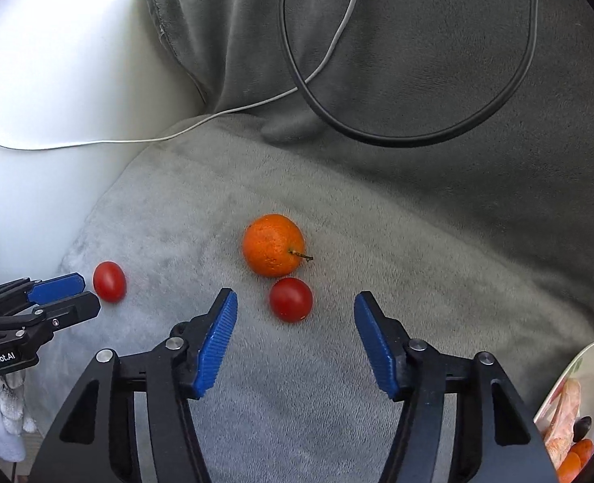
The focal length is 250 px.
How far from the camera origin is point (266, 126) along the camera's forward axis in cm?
22.4

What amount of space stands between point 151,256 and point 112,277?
38 mm

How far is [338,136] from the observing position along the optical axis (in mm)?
192

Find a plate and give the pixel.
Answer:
[587, 360]

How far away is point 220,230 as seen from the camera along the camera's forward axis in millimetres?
172

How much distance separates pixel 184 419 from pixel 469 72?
177mm

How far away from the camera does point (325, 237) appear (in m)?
0.158

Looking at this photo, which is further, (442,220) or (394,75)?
(442,220)

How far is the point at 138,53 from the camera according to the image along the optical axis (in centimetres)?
16.5

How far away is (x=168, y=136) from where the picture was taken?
9.04 inches

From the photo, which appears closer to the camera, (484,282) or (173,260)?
(484,282)

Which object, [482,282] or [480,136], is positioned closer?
[480,136]

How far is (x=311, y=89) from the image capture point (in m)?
0.168

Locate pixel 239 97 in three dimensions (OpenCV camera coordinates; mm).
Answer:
(-56, -141, 212)

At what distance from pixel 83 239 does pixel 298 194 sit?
0.761 ft

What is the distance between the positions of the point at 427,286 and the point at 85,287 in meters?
0.281

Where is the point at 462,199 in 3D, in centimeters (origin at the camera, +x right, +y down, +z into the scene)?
(12.2, -2.9, 15.3)

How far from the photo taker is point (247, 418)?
0.120 meters

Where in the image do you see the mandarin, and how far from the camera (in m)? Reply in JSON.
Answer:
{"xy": [273, 245], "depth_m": 0.133}
